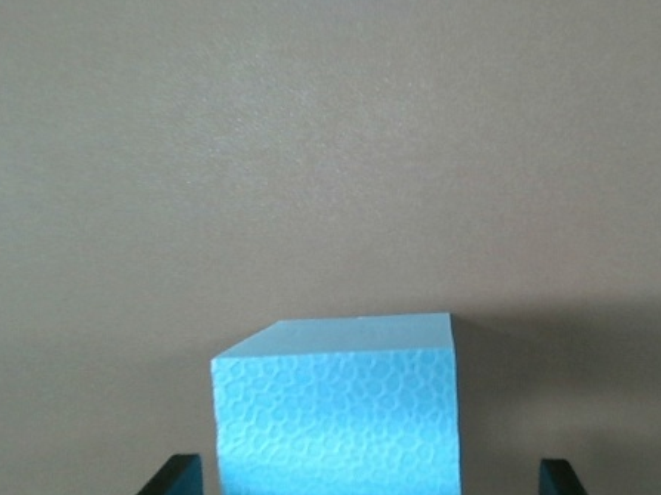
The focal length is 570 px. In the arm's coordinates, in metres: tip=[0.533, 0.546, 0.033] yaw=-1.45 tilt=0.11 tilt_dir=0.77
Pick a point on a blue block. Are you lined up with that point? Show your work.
Blue block: pixel (339, 455)
Where the gripper would land: (375, 470)
Error right in the image: about -0.004 m
Error up in the image: about 0.016 m
Image right, in the arm's axes = (cos(yaw), sin(yaw)) = (cos(-1.45), sin(-1.45)) = (0.121, -0.993)
Image up, in the arm's axes = (-sin(yaw), cos(yaw)) = (0.993, 0.121)
Move = error right * image right + error up * image up = -0.004 * (0.121, -0.993) + 0.016 * (0.993, 0.121) = (0.015, 0.006) m
New position = tip + move = (0.533, 0.546) + (0.015, 0.006) = (0.548, 0.552) m
Length of the move = sqrt(0.015^2 + 0.006^2) = 0.016 m
Lined up (within 0.02 m)? 0.016 < 0.02, so yes
